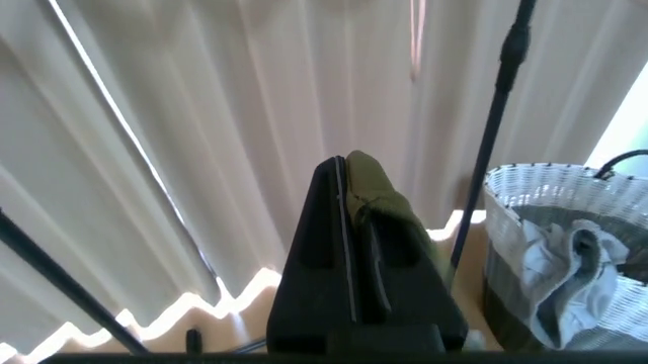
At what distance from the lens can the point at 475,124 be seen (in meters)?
0.92

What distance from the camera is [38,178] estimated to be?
67.3cm

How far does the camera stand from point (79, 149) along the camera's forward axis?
0.69 meters

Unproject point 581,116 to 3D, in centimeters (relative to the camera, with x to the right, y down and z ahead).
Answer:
(84.5, -21.0, 103.8)

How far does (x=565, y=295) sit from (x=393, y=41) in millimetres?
583

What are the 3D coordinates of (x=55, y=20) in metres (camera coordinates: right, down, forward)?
(-0.416, -0.257, 0.520)

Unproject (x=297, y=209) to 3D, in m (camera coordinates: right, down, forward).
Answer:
(-0.062, 0.081, 0.966)

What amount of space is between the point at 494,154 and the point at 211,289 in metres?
0.99

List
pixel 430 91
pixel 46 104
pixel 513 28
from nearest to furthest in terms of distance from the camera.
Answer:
1. pixel 513 28
2. pixel 46 104
3. pixel 430 91

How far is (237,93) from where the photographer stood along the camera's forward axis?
2.271 feet

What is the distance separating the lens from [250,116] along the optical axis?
2.435 feet

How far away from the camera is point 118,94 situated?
2.024ft

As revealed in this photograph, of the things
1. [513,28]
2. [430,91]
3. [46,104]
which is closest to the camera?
[513,28]

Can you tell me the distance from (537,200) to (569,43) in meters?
0.43

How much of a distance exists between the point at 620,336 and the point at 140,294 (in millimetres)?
1151

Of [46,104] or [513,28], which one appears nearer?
[513,28]

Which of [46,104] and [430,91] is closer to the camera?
[46,104]

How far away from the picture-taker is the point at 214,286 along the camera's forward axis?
1.05 metres

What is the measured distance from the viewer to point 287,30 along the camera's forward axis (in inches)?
25.21

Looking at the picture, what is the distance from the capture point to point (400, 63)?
0.74 meters

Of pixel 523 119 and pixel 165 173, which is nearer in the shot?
pixel 165 173

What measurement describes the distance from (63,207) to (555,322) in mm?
1025

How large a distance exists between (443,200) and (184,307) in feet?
3.05
